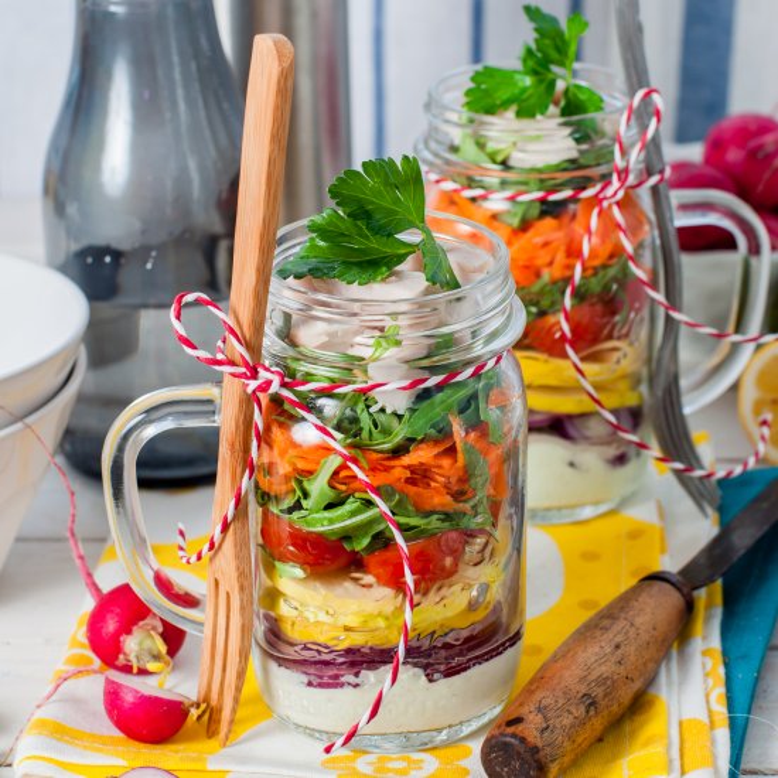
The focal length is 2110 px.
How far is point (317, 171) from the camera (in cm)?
77.0
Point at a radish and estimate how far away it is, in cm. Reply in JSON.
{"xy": [120, 617], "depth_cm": 59.0}
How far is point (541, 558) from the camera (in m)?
0.654
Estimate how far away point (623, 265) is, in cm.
65.0
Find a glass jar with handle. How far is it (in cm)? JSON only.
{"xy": [345, 528], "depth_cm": 52.3}
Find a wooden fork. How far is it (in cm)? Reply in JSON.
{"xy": [234, 392], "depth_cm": 53.1}
